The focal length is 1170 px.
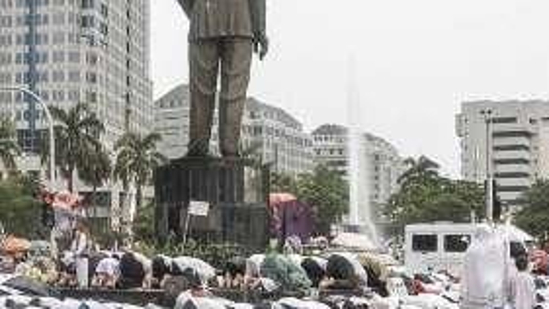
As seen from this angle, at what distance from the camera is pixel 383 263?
23.8 metres

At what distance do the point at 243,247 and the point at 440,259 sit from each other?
12021mm

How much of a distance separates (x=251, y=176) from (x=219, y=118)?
1.42 metres

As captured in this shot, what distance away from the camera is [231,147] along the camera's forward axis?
22571 mm

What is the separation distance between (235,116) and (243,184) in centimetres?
133

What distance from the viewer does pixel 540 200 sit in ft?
257

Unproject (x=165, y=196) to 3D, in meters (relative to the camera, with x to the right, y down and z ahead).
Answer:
(-2.13, 0.82, 22.61)

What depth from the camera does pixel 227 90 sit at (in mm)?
22593

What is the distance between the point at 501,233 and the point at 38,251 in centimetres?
3505

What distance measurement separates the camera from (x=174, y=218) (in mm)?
22336

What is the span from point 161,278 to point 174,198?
3361 mm

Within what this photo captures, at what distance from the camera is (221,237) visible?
872 inches

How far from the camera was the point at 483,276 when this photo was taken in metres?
13.3

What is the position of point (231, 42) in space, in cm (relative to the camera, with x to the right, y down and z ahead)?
(-82, -213, 2227)

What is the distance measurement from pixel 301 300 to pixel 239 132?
6.80 m

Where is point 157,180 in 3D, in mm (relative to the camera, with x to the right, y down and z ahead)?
(-2315, 519, 22932)

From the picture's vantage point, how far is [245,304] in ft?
51.2

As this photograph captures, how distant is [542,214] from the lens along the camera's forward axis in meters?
75.7
